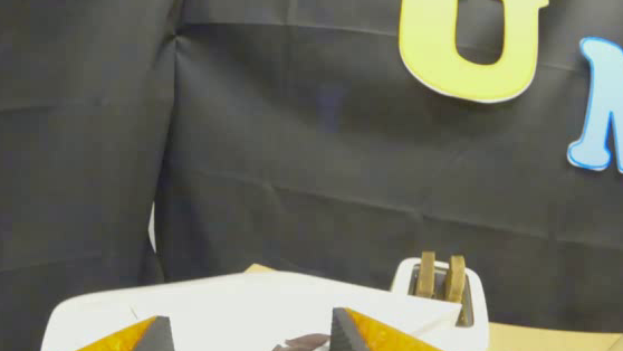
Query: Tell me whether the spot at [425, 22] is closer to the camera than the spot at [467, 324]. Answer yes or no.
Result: No
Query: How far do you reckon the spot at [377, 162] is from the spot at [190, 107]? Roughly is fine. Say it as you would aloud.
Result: Forty-nine centimetres
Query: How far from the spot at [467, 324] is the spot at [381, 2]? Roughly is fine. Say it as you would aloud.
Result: Seventy centimetres
